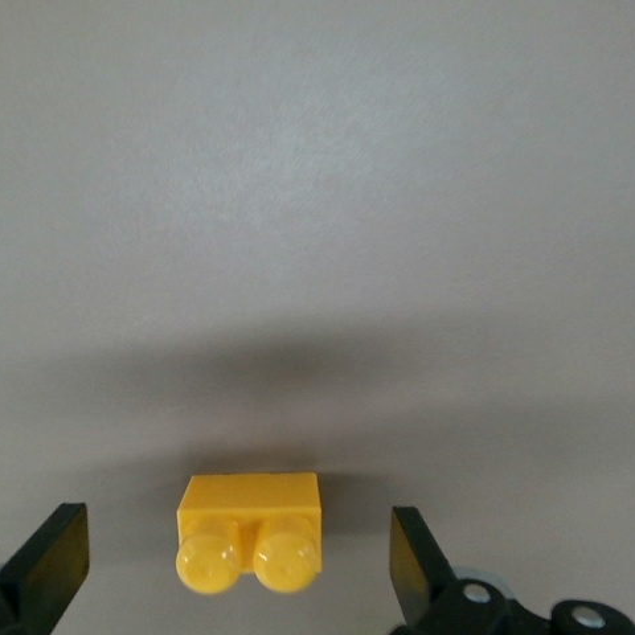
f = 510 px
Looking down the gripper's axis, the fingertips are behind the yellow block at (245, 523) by 5.2 cm.
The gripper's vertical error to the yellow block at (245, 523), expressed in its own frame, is 2.8 cm down.
